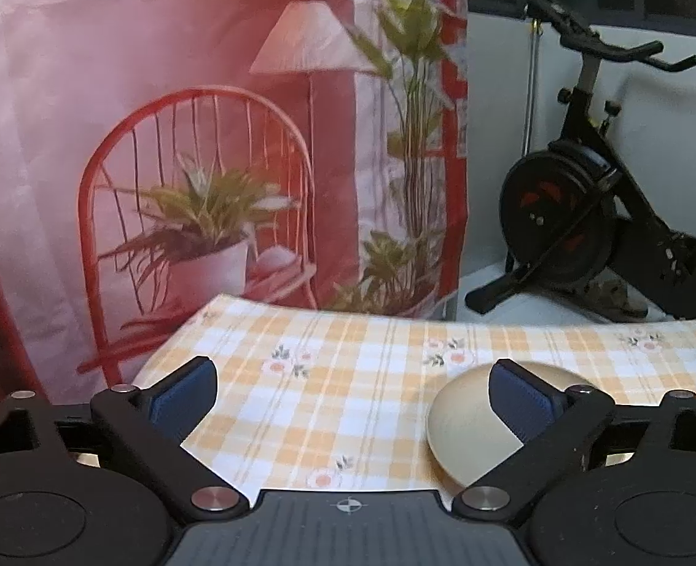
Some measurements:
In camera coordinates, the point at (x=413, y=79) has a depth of 88.6cm.
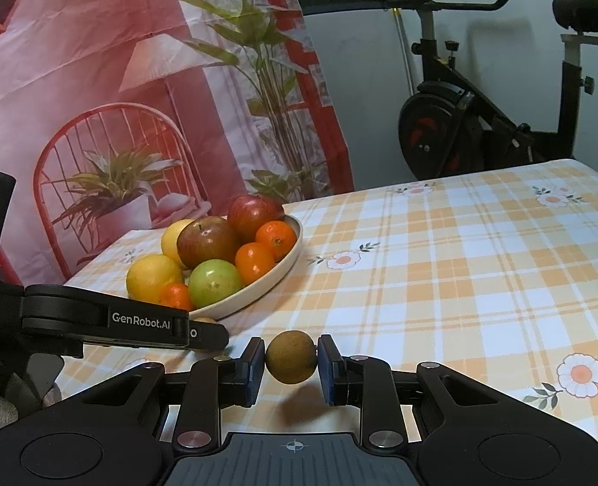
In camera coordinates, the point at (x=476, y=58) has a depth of 108.4cm.
